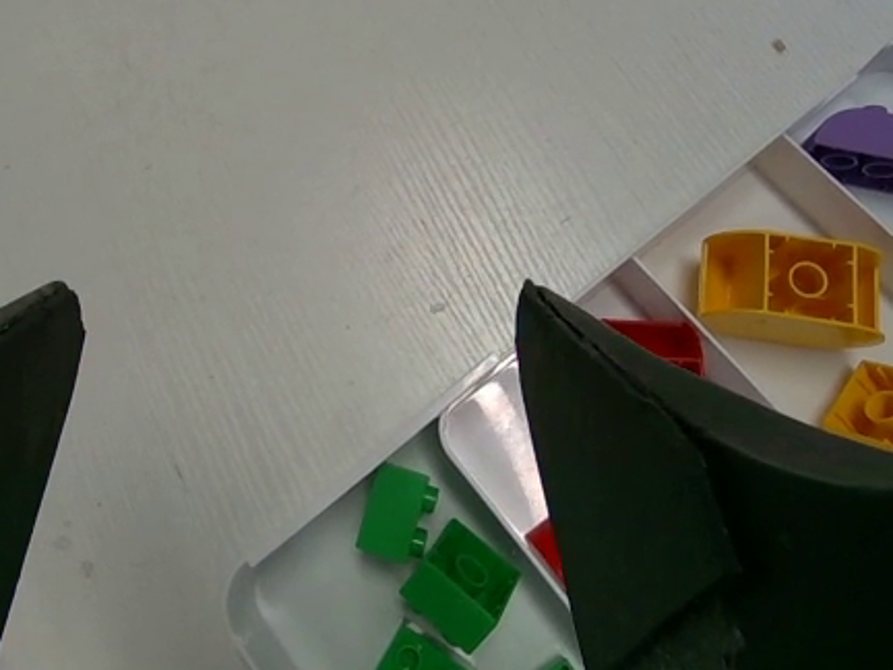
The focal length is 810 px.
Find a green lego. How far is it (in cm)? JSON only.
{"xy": [462, 586], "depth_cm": 28.7}
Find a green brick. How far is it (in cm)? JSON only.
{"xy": [420, 668], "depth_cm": 28.4}
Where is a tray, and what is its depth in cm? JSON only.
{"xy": [315, 606], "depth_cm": 31.3}
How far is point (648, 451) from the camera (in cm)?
9.0
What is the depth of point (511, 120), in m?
0.371
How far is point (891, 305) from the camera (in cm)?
32.1
